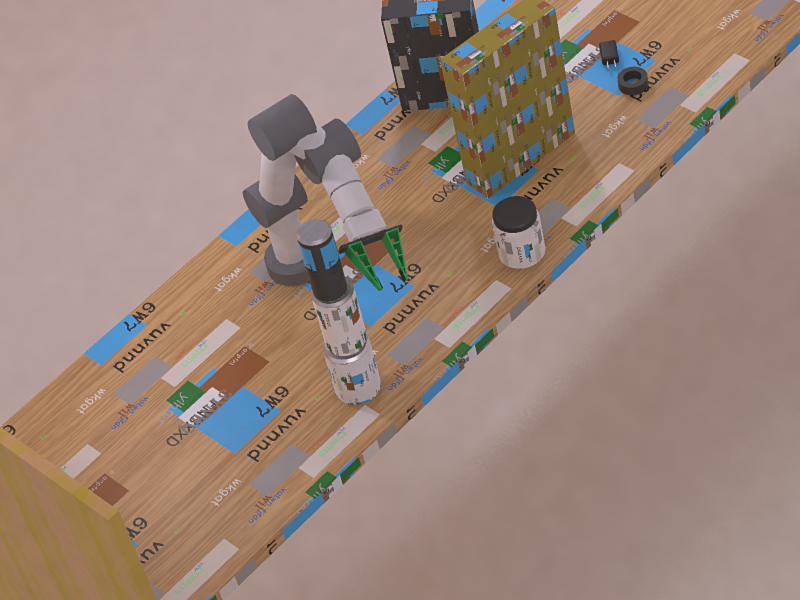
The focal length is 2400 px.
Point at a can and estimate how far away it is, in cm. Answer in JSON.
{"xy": [321, 260], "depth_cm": 354.0}
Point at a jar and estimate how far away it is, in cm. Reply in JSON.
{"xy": [518, 232], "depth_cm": 384.2}
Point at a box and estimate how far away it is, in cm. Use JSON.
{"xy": [424, 46], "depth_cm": 408.5}
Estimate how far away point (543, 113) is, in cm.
400.7
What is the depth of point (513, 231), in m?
3.84
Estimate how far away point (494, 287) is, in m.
3.89
